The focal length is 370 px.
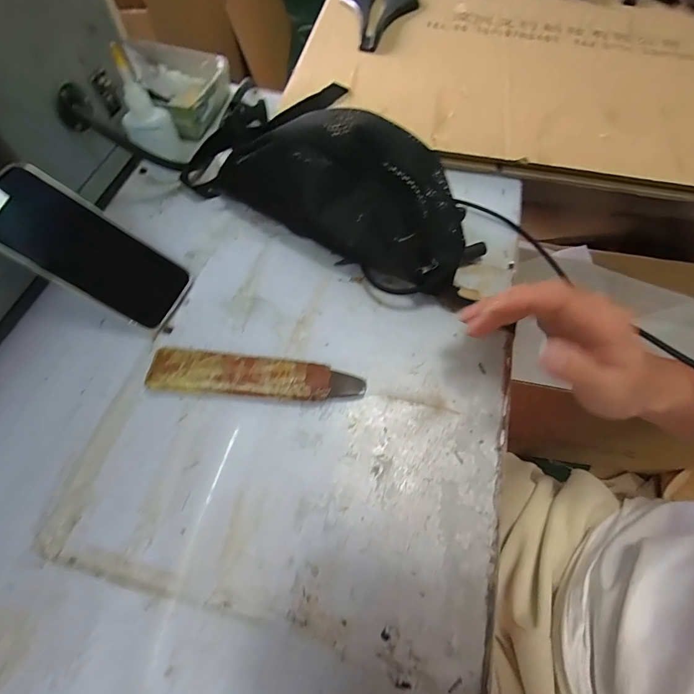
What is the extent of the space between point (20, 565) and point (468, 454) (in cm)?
34.8

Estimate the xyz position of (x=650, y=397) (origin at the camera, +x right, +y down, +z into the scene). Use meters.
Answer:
(0.229, 0.038, 0.280)

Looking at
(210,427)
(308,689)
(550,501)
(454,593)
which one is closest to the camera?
(308,689)

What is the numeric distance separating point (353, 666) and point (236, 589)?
0.094m

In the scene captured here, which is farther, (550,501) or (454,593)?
(550,501)

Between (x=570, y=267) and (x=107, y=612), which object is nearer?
(x=107, y=612)

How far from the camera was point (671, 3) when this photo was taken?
637 mm

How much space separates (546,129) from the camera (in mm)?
485

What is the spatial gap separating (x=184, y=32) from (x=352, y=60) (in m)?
1.370

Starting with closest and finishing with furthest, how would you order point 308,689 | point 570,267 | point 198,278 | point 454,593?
point 308,689 < point 454,593 < point 198,278 < point 570,267

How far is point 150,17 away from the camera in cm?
142.4

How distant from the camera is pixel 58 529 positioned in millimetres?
281

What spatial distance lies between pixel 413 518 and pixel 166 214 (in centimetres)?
41.1

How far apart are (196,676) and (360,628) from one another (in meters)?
0.112

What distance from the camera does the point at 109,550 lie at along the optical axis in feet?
0.909

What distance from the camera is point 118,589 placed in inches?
10.53

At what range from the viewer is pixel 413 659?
9.99 inches

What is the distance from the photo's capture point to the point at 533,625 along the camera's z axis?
0.366 metres

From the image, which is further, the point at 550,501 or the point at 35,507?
the point at 550,501

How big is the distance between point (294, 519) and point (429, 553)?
106 mm

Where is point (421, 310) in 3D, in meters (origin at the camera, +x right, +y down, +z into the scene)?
(0.076, -0.037, 0.377)

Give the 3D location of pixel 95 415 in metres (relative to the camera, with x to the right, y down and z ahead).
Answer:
(-0.217, 0.059, 0.323)

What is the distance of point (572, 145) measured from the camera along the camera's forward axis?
48.4cm
